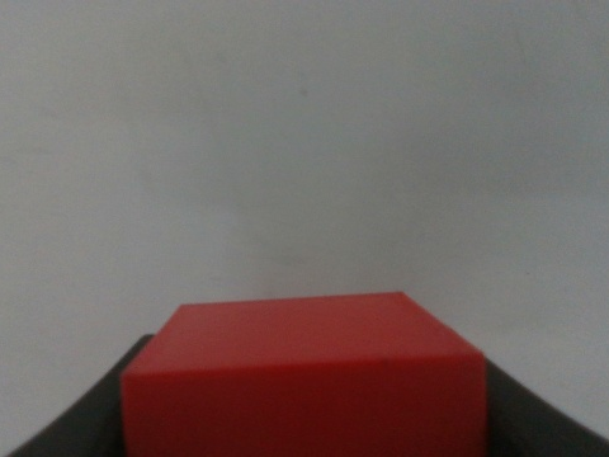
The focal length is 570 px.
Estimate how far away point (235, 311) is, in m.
0.155
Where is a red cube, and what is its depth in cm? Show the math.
Location: (301, 375)
Edge pixels: (123, 375), (485, 375)
Span in pixels = 485 - 123 = 362 px
Real span ≈ 6.0 cm
Depth = focal length * real span / span in pixels = 570 * 6.0 / 362 = 9.4 cm
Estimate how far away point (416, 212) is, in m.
0.176
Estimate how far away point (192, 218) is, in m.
0.177
